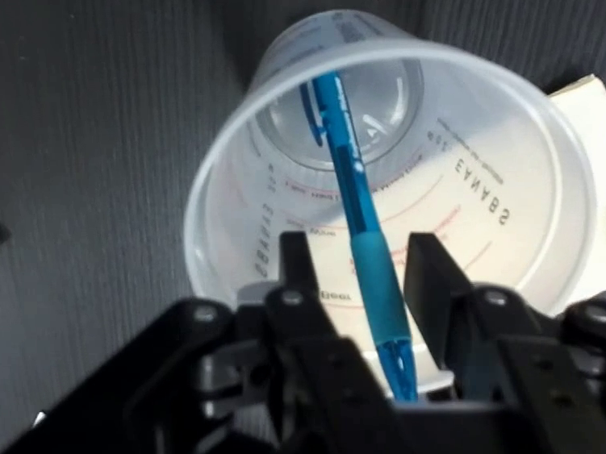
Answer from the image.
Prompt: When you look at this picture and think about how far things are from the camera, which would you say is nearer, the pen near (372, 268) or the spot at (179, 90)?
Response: pen near (372, 268)

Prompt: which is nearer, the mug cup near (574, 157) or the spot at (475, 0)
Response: mug cup near (574, 157)

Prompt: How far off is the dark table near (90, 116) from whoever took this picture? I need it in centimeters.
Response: 23.0

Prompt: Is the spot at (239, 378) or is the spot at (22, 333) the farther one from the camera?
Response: spot at (22, 333)

